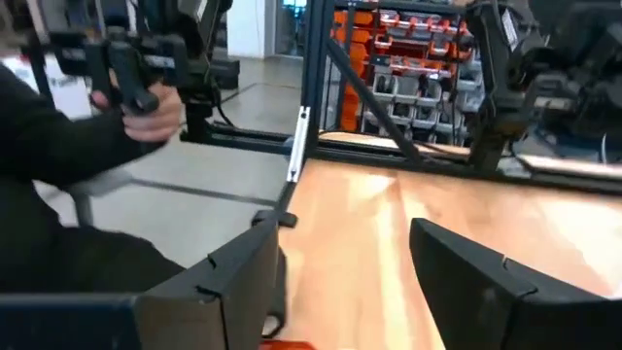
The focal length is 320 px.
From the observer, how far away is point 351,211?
1.567 ft

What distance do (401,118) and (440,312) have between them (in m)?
2.141

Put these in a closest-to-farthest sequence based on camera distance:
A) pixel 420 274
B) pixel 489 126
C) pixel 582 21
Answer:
1. pixel 420 274
2. pixel 582 21
3. pixel 489 126

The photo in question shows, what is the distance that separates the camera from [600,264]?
414 mm

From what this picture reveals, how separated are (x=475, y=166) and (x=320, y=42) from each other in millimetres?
378

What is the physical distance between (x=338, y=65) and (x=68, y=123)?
18.70 inches

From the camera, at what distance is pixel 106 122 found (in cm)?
51.7

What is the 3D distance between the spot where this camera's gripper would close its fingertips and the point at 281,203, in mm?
377

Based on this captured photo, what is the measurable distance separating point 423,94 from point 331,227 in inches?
72.43

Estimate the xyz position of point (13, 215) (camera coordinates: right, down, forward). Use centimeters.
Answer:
(-41.7, 5.3, 43.5)

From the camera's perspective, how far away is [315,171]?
1.907ft

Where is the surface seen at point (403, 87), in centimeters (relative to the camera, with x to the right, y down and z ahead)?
(59.2, -57.7, 204.4)

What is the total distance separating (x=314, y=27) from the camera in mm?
525

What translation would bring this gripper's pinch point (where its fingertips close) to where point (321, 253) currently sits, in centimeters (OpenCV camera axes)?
(0.0, 7.6, 28.2)

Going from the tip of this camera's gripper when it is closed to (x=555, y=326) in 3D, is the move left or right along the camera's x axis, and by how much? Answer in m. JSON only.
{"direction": "right", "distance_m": 0.027}

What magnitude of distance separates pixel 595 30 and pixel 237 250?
52.6cm

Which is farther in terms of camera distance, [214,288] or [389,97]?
[389,97]

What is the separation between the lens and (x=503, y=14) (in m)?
0.579

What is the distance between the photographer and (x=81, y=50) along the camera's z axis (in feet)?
1.249

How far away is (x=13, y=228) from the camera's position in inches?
16.77

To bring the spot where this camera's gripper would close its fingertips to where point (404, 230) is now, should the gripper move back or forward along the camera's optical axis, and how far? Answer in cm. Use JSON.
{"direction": "forward", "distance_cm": 33.6}

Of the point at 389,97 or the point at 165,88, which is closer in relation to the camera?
the point at 165,88

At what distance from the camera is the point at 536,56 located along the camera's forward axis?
471 mm

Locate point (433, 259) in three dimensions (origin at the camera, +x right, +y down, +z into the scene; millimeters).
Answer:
(33, 22, 86)

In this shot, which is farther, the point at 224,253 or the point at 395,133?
the point at 395,133

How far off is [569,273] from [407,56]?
181.7 cm

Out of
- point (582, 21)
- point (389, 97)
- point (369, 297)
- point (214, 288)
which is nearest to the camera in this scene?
point (214, 288)
